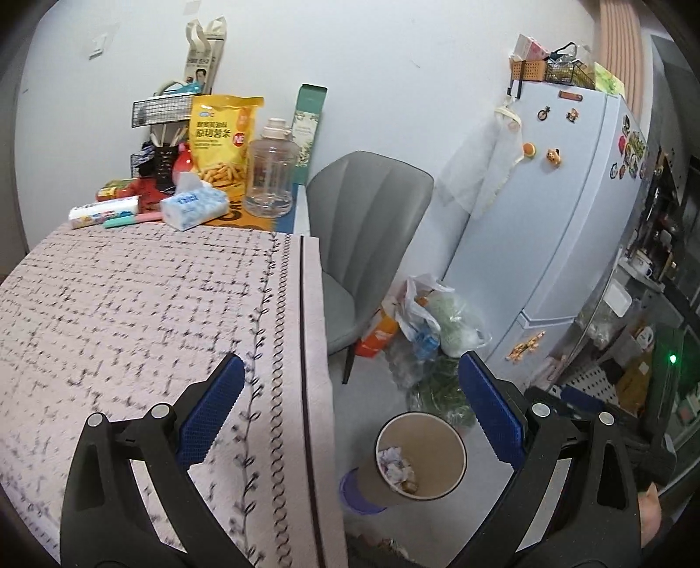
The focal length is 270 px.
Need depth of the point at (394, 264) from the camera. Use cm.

70.8

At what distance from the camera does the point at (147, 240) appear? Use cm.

41.3

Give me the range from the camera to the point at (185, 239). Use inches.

17.4

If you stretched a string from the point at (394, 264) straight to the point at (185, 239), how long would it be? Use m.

0.511

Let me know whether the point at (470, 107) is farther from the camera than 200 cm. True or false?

False.

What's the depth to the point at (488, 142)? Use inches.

35.3

